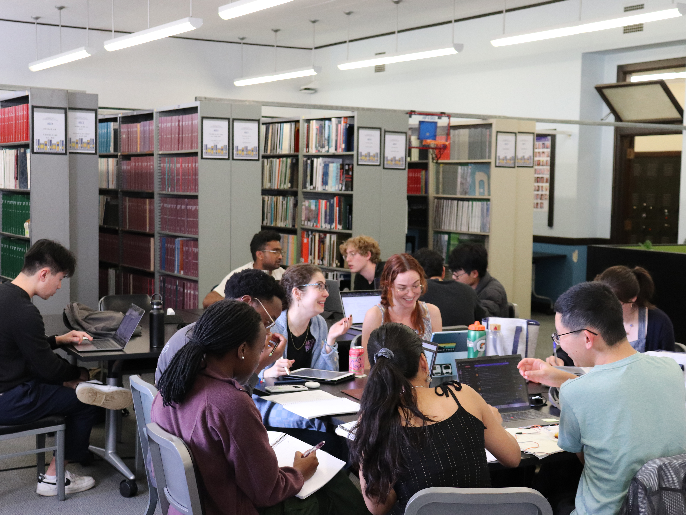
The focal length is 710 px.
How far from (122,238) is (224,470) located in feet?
20.2

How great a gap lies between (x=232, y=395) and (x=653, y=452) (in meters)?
1.24

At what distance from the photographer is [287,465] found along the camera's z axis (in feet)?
7.60

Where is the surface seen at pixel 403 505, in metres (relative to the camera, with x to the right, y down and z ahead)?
(0.17, 0.69, 1.99)

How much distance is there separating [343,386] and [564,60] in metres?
7.47

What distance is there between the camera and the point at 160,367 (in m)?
2.61

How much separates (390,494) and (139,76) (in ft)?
36.6

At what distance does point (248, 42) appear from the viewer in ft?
42.2

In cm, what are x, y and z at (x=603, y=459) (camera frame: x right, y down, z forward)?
(77, 60, 211)

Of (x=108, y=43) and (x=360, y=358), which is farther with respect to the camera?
(x=108, y=43)

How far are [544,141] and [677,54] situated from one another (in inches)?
77.8

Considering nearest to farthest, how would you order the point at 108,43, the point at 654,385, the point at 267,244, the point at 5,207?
1. the point at 654,385
2. the point at 267,244
3. the point at 5,207
4. the point at 108,43

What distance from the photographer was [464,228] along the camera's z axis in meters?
7.70

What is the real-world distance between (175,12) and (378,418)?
9.82 m

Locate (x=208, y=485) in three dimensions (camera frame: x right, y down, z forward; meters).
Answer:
(-0.38, 0.65, 2.03)

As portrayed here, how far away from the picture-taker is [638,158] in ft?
30.3

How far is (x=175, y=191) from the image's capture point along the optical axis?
6.54 m

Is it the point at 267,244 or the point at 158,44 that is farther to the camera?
the point at 158,44

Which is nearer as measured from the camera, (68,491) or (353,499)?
(353,499)

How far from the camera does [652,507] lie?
1992mm

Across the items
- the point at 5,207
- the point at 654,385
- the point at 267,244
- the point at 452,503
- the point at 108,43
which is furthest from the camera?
the point at 108,43

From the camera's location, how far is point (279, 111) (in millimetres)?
13358

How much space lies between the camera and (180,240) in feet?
21.6
